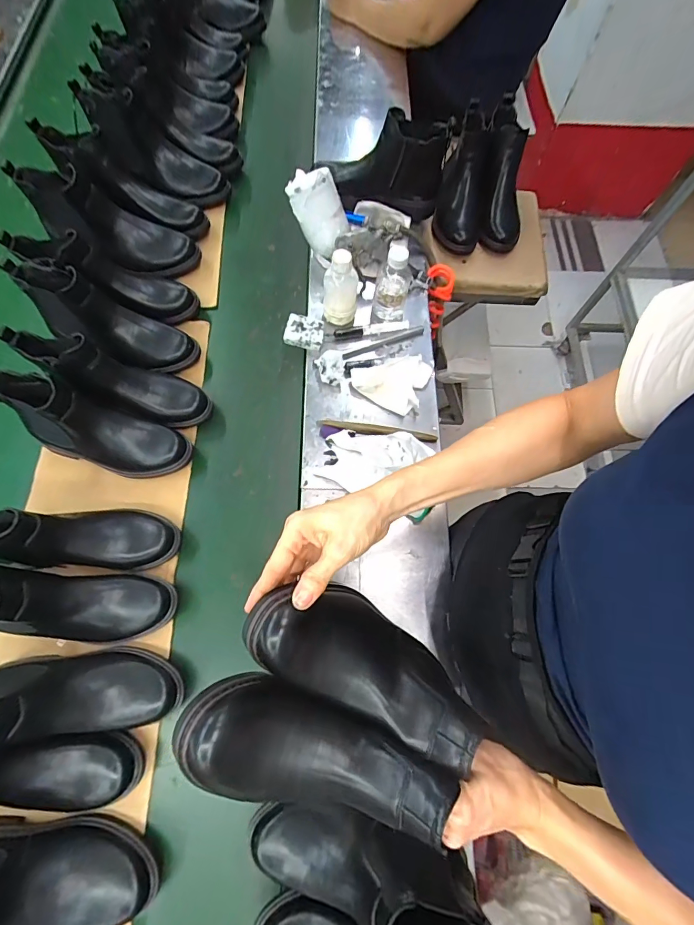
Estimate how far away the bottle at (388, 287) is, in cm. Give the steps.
Edge pixels: (400, 242), (385, 322)
True size ≈ 14.0 cm
Size in the image = sqrt((400 - 385)^2 + (322 - 242)^2) = 81 px
Focal length ≈ 400 px
Depth = focal length * true size / size in the image = 400 * 14.0 / 81 = 69.1 cm
